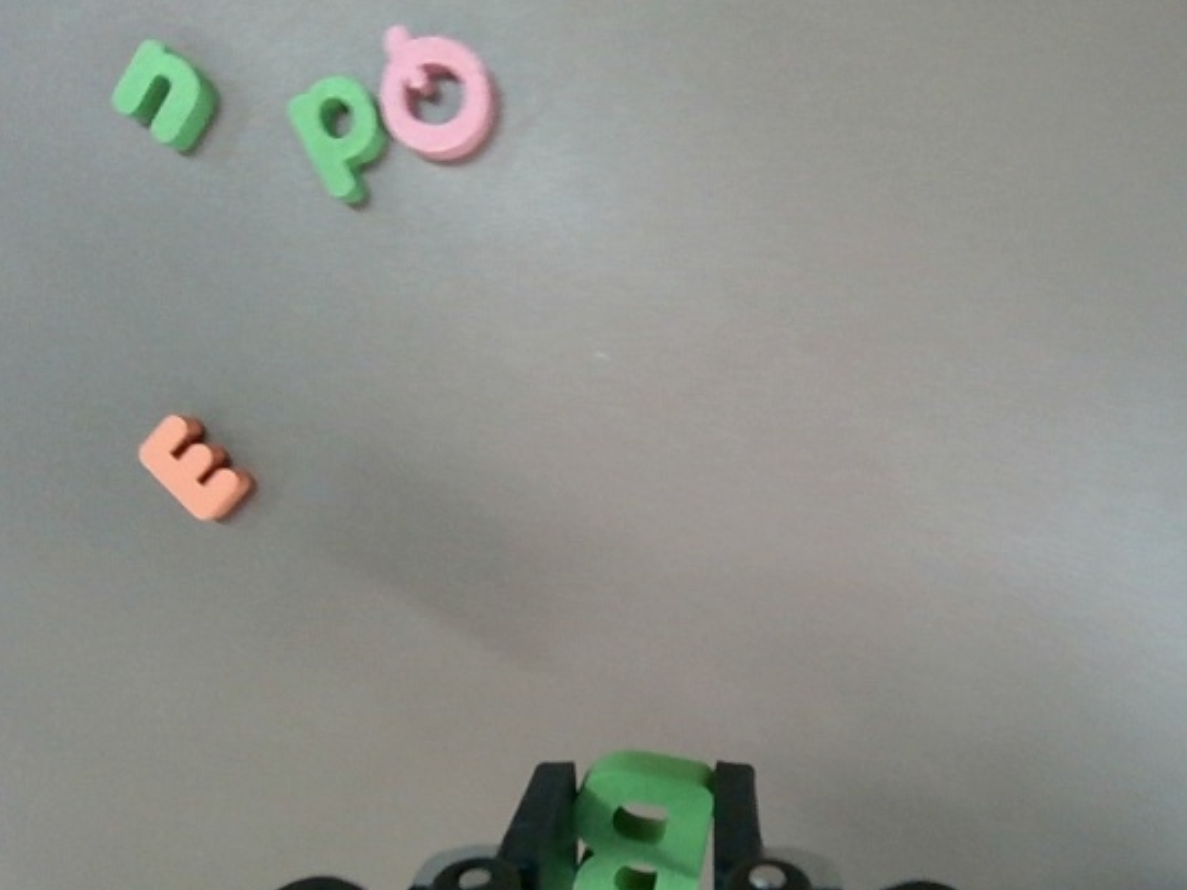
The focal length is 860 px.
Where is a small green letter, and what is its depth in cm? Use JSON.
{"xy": [339, 157], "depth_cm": 25.3}
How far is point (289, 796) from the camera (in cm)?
29.0
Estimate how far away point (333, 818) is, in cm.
29.0
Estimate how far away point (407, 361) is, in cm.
26.7
